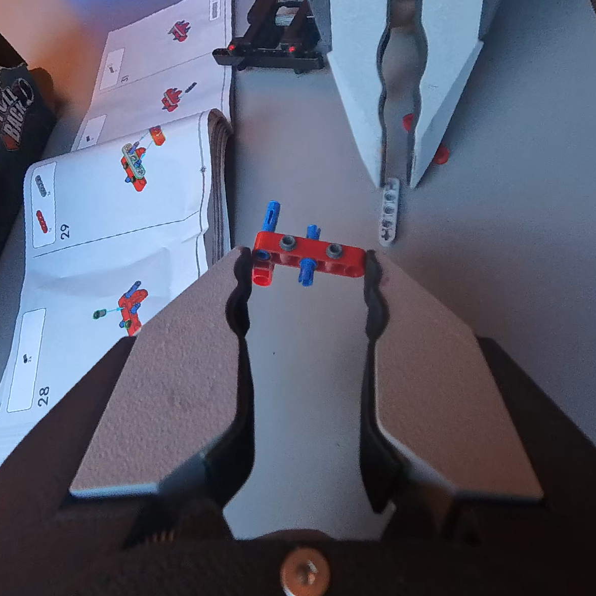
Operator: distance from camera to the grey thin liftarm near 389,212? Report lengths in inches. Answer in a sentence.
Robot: It's 7.8 in away.
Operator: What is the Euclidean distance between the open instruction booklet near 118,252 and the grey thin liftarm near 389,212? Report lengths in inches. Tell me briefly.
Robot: About 5.8 in.
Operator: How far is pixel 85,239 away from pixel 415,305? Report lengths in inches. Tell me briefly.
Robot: Around 8.0 in.
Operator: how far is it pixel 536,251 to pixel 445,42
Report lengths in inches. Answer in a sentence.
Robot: That's roughly 3.8 in.
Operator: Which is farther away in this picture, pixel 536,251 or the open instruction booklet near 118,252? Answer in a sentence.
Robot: The open instruction booklet near 118,252 lies farther out.
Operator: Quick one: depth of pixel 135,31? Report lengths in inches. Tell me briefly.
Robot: 14.6 in.
